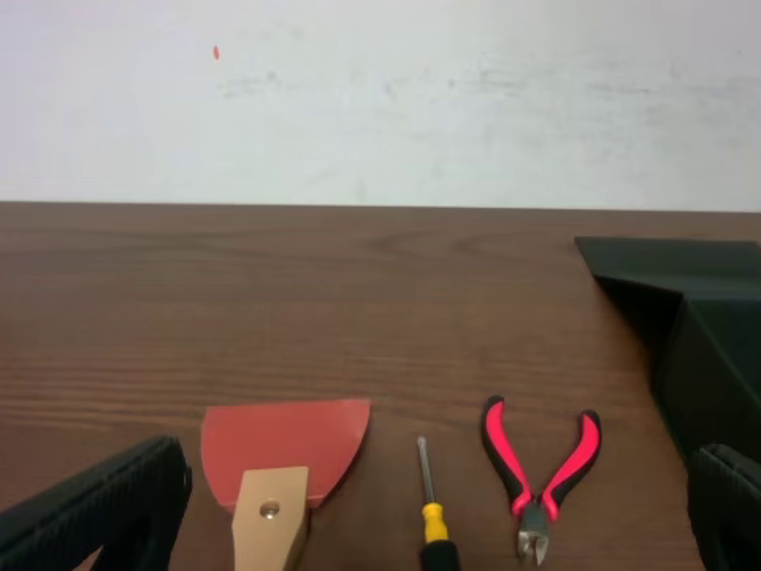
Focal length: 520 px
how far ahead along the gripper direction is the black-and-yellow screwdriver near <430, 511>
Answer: I'd say 116 millimeters.
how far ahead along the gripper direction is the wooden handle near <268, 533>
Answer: I'd say 96 millimeters.
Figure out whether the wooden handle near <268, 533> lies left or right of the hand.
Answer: My answer: left.
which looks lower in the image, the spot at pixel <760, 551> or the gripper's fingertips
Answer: The spot at pixel <760, 551> is lower in the image.
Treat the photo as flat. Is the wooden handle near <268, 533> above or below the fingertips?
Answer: The wooden handle near <268, 533> appears below the fingertips in the photo.
